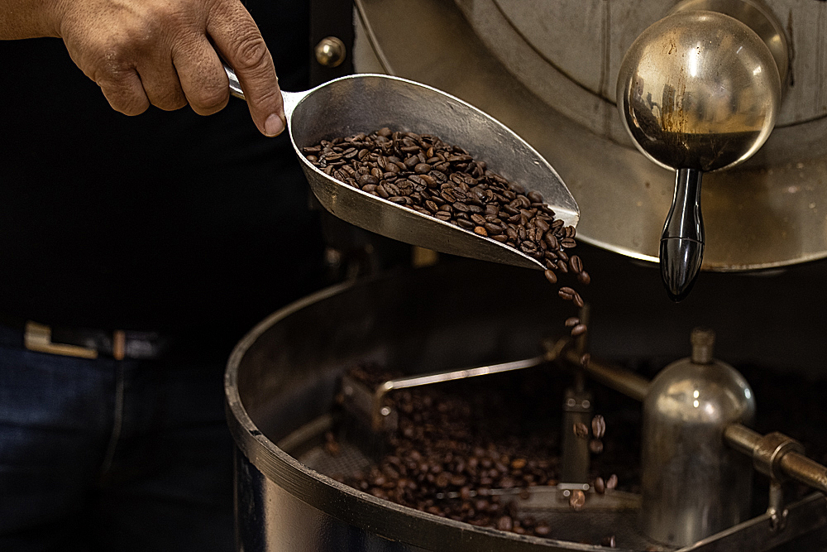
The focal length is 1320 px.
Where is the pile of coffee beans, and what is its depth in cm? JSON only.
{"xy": [453, 194], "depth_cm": 75.5}
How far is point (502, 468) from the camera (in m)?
0.91
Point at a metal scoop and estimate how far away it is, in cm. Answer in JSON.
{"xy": [426, 118], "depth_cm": 80.2}
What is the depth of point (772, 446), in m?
0.77
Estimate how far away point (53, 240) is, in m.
1.00
